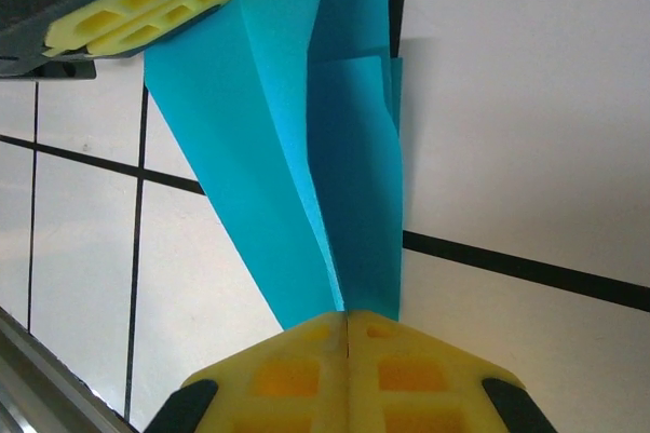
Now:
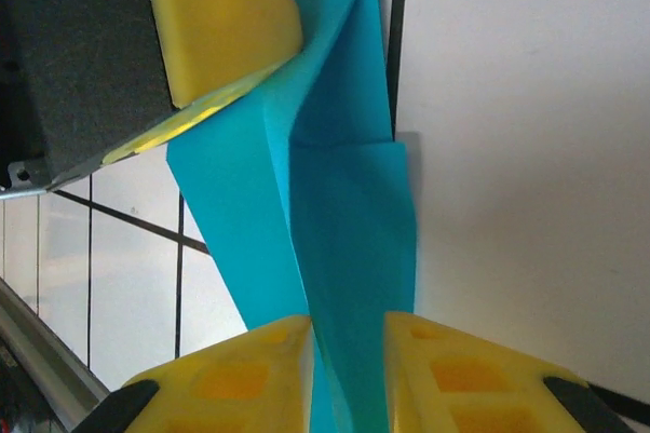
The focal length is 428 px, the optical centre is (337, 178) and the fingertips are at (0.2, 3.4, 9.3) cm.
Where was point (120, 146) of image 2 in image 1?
[69, 12]
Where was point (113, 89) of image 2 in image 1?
out of view
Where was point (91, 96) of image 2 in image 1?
out of view
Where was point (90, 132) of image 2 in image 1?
out of view
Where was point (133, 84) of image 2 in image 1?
out of view
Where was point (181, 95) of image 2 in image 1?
out of view
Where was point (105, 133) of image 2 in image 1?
out of view
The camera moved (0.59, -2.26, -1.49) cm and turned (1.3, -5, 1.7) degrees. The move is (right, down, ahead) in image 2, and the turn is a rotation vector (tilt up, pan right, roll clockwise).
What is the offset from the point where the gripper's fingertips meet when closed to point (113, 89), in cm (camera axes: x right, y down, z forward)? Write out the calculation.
Match in image 1: out of view, so can't triangulate
Depth by eye ≈ 9.2 cm
Right of the camera = (x - centre x) × depth / focal length = (113 - 337) × 9.2 / 428 = -4.8 cm
Down from the camera = (y - centre y) × depth / focal length = (89 - 178) × 9.2 / 428 = -1.9 cm
From the fingertips = (right, down, depth) - fingertips = (-4.8, -1.9, 9.2) - (0.2, 3.4, 9.3) = (-5.0, -5.3, -0.1) cm
If I closed now, would that point be between the fingertips? no
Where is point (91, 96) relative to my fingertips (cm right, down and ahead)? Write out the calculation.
Match in image 1: out of view, so can't triangulate
Depth by eye ≈ 9.2 cm
Right of the camera = (x - centre x) × depth / focal length = (91 - 337) × 9.2 / 428 = -5.3 cm
Down from the camera = (y - centre y) × depth / focal length = (96 - 178) × 9.2 / 428 = -1.8 cm
From the fingertips = (right, down, depth) - fingertips = (-5.3, -1.8, 9.2) - (0.2, 3.4, 9.3) = (-5.5, -5.2, -0.1) cm
If I closed now, would that point be between the fingertips? no
